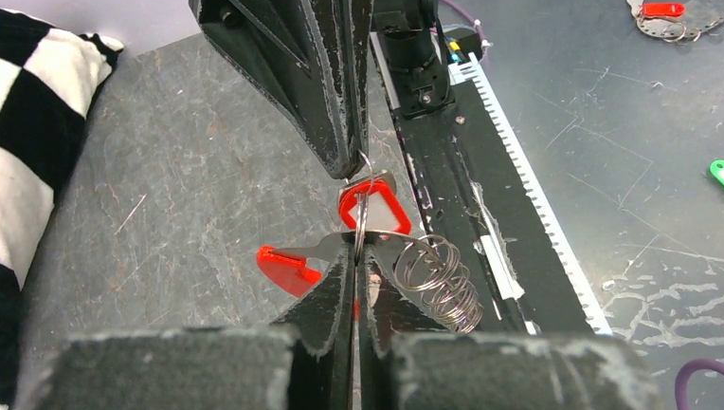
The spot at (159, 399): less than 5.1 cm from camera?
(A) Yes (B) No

A

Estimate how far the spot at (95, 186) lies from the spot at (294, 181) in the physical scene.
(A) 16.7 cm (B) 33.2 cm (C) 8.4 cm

B

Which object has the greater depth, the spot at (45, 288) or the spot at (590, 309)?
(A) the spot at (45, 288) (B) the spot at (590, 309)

A

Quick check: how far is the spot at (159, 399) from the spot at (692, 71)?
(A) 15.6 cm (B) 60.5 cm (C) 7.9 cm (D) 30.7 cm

B

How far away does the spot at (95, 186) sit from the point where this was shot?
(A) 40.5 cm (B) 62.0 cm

B

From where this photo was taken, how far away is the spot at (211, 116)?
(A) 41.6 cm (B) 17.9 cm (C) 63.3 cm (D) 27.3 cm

C

